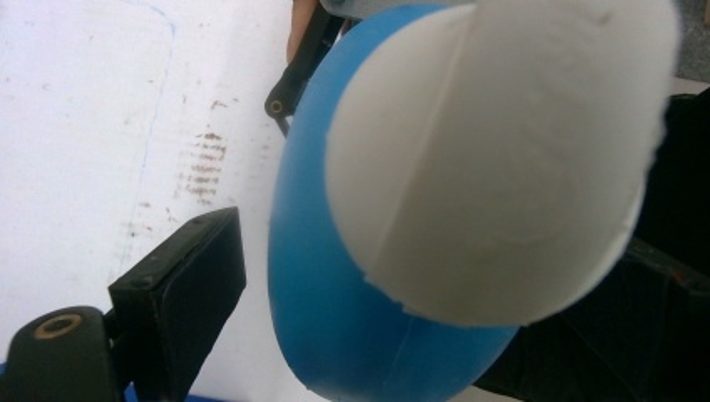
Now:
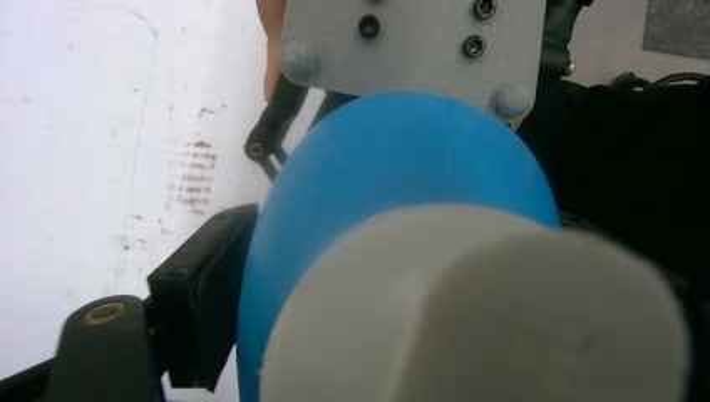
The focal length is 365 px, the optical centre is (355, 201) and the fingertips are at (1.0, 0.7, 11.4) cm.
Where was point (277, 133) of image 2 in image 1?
[296, 93]
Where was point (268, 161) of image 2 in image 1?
[285, 121]
